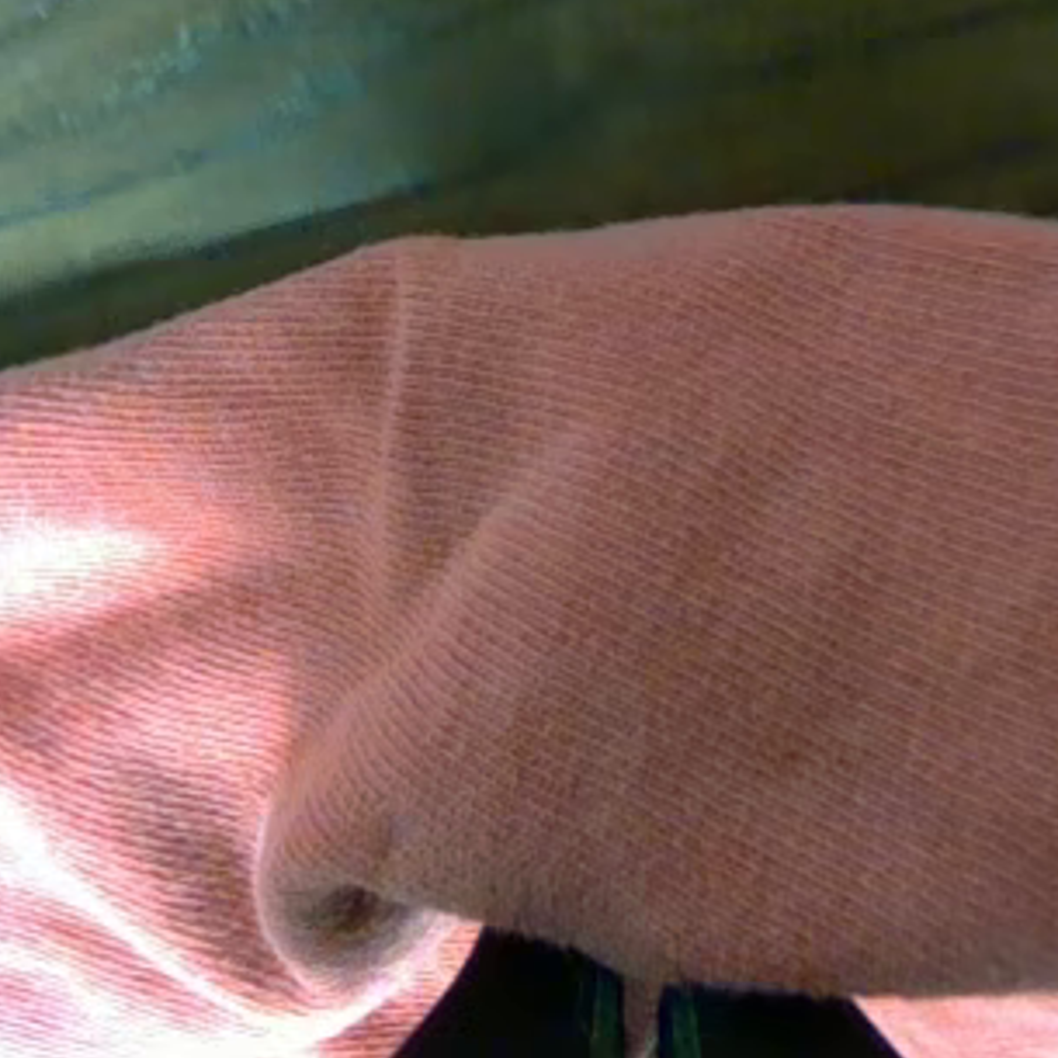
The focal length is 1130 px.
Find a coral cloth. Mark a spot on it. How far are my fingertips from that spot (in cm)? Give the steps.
Where the fingertips would meet: at (632, 848), depth ≈ 9.5 cm
Coral cloth: at (1049, 619), depth ≈ 6.8 cm
Ahead = object depth − fingertip depth = 6.8 − 9.5 = -2.7 cm
Right of the fingertips ≈ 2.5 cm
Down from the fingertips ≈ -2.4 cm
Distance = √(ahead² + right² + down²) = √((-2.7)² + 2.5² + (-2.4)²) = 4.4 cm
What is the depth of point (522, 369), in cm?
7.6
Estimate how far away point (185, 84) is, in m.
0.08
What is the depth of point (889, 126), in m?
0.07
